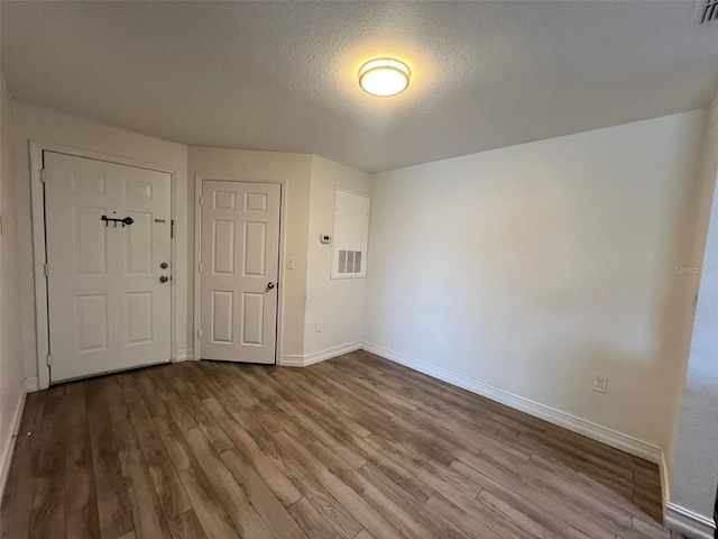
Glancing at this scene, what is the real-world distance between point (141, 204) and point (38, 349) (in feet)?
4.87

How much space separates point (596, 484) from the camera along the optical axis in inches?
68.2

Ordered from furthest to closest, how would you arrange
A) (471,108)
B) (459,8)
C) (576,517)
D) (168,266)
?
(168,266) → (471,108) → (576,517) → (459,8)

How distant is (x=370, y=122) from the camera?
223 cm

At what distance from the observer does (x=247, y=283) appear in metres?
3.15

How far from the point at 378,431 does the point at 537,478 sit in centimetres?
104

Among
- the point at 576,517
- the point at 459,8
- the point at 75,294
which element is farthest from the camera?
the point at 75,294

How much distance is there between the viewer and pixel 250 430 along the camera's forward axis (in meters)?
2.05

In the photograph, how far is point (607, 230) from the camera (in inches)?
83.3

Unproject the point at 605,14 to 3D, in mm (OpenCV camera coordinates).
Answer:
(999, -1036, 1146)

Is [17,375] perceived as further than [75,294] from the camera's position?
No

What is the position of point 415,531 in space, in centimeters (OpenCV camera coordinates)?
(28, 128, 138)

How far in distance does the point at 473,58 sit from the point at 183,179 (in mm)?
2919

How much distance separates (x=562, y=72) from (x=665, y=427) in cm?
237

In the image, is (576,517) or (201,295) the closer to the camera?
(576,517)

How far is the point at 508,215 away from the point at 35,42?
333 cm

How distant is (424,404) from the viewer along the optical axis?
2.54 m

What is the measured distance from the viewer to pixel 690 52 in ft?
4.40

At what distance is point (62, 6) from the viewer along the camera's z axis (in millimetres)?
1243

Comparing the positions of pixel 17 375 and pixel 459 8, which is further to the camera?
pixel 17 375

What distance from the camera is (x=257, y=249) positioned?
3.13 m

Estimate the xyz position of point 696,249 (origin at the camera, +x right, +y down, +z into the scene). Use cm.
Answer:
(203, -12, 170)

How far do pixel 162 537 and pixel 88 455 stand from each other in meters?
0.89
